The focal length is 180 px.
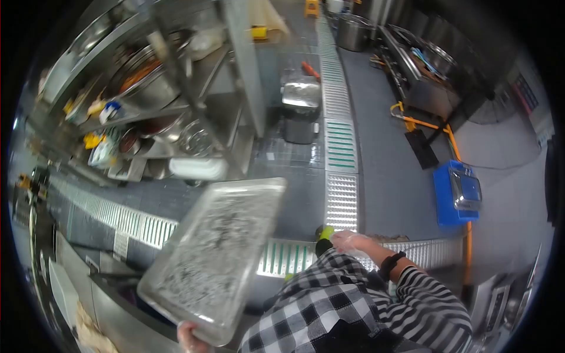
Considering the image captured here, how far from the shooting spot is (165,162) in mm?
1414

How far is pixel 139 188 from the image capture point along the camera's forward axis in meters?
1.394

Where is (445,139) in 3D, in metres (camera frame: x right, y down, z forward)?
(1.638, -0.410, 1.229)

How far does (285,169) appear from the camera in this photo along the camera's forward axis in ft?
4.830

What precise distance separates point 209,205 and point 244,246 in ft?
0.975

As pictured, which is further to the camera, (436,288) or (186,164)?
(186,164)

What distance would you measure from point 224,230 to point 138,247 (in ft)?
4.532

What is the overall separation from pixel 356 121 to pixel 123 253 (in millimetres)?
2685

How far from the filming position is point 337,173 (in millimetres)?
1433

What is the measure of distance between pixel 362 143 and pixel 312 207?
0.764 meters

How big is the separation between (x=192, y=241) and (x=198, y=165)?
59.0 centimetres

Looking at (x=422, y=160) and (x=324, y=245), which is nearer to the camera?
(x=324, y=245)

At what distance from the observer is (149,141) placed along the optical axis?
102.5cm

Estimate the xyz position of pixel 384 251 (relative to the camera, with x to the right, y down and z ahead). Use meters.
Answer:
(0.257, 0.180, 0.378)

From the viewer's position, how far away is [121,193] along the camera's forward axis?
54.94 inches

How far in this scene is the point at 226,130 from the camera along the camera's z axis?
135.2 cm

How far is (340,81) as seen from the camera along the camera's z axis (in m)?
1.648

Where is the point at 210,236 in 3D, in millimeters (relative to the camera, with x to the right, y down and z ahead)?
(-251, 192, 567)

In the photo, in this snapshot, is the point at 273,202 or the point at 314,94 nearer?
the point at 273,202

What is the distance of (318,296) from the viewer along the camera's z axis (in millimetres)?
229

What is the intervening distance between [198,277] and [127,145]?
105.9cm

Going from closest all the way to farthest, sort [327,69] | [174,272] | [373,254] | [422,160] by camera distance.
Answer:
1. [373,254]
2. [174,272]
3. [422,160]
4. [327,69]

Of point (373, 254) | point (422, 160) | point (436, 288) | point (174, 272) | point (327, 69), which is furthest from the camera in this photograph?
point (327, 69)
